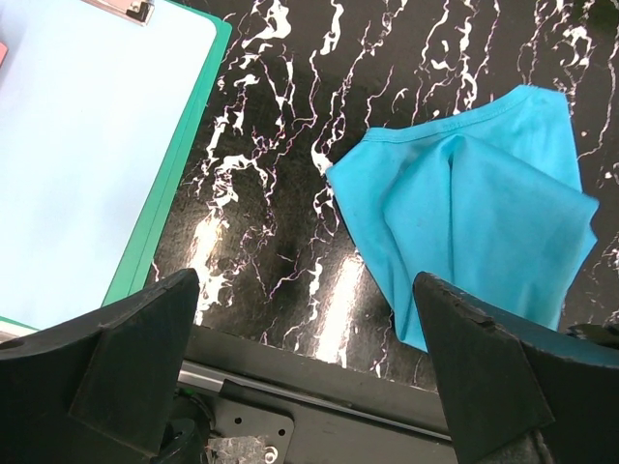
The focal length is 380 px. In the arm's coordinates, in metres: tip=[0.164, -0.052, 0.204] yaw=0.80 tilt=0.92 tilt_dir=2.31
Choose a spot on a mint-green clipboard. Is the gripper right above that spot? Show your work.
Mint-green clipboard: pixel (87, 164)
Going straight down, the gripper lands at: (289, 266)
Gap right in the image ≈ -0.179 m
Gap up in the image ≈ 0.087 m
Image right, in the arm's axes = (cos(yaw), sin(yaw)) = (cos(0.80), sin(0.80)) = (0.697, 0.717)
Image up, in the arm's axes = (-sin(yaw), cos(yaw)) = (-0.717, 0.697)
Move = gap right · image right + gap up · image up = -0.179 · (0.697, 0.717) + 0.087 · (-0.717, 0.697) = (-0.187, -0.068) m
Goal = tip + move = (0.164, -0.052) + (-0.187, -0.068) = (-0.023, -0.120) m
Distance to move = √((-0.187)² + (-0.068)²) = 0.199 m
Lined up (within 0.02 m)? 0.199 ≥ 0.02, so no
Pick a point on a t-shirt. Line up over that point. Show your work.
T-shirt: pixel (475, 217)
Going straight down, the gripper lands at: (289, 266)
Gap right in the image ≈ 0.145 m
Gap up in the image ≈ 0.043 m
Image right, in the arm's axes = (cos(yaw), sin(yaw)) = (cos(0.80), sin(0.80)) = (0.697, 0.717)
Image up, in the arm's axes = (-sin(yaw), cos(yaw)) = (-0.717, 0.697)
Move = gap right · image right + gap up · image up = 0.145 · (0.697, 0.717) + 0.043 · (-0.717, 0.697) = (0.070, 0.134) m
Goal = tip + move = (0.164, -0.052) + (0.070, 0.134) = (0.234, 0.082) m
Distance to move = √(0.070² + 0.134²) = 0.151 m
Lined up before moving (within 0.02 m)? 0.151 ≥ 0.02, so no
